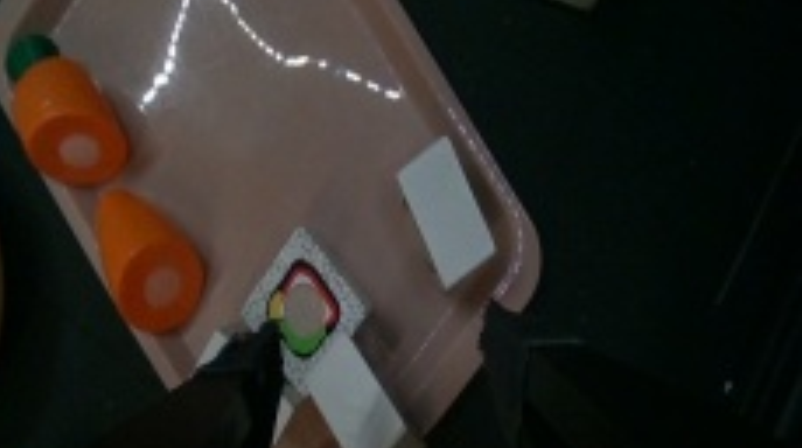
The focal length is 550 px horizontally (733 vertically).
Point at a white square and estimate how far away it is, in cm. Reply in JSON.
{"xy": [443, 201], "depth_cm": 19.5}
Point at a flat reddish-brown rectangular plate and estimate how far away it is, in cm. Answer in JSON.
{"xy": [285, 75], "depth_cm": 23.8}
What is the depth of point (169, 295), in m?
0.229
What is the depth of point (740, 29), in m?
0.222
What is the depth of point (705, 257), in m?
0.223
